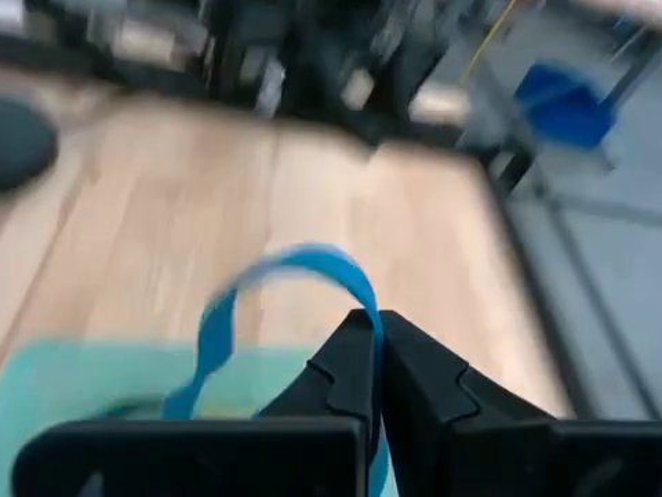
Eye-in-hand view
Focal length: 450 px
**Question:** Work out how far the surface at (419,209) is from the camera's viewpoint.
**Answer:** The surface at (419,209) sits about 22.3 inches away.

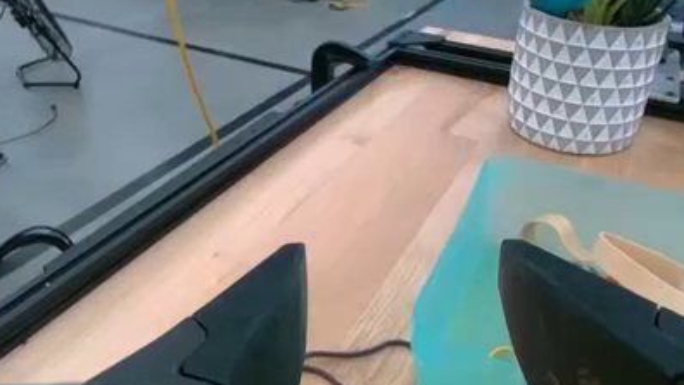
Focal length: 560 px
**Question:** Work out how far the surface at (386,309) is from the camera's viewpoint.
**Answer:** The surface at (386,309) sits about 13.9 inches away.

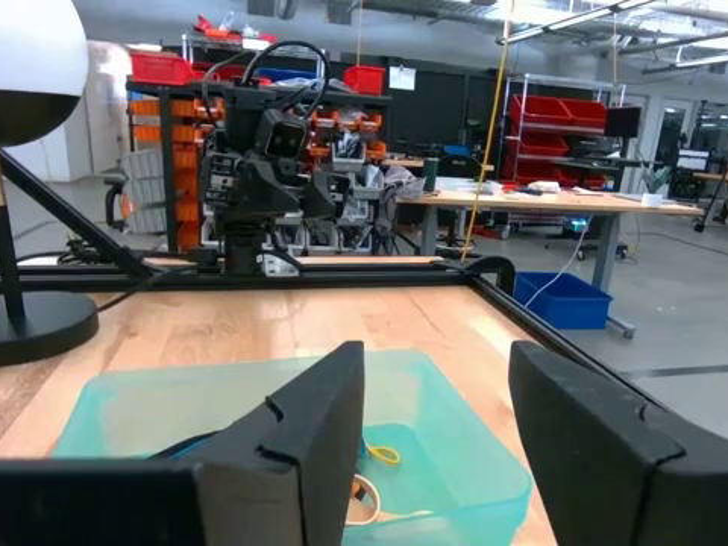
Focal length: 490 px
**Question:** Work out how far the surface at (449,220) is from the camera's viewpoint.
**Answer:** The surface at (449,220) sits about 141.8 inches away.

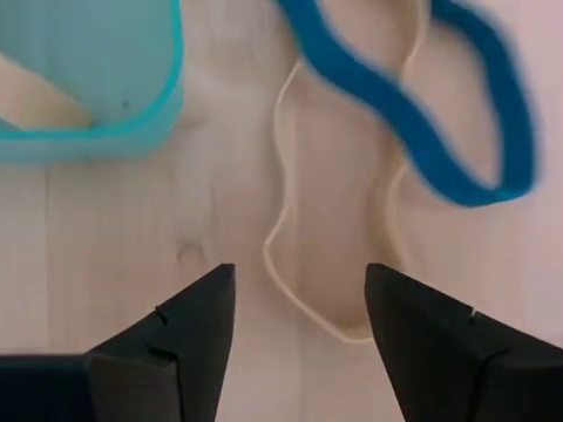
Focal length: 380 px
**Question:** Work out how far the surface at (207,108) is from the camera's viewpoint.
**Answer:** The surface at (207,108) sits about 5.9 inches away.

